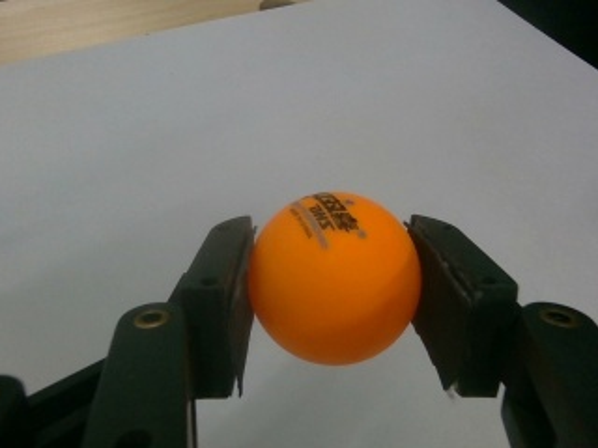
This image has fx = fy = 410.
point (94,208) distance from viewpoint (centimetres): 20.7
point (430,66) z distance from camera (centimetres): 36.0
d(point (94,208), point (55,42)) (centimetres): 17.4
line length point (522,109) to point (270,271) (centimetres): 36.4
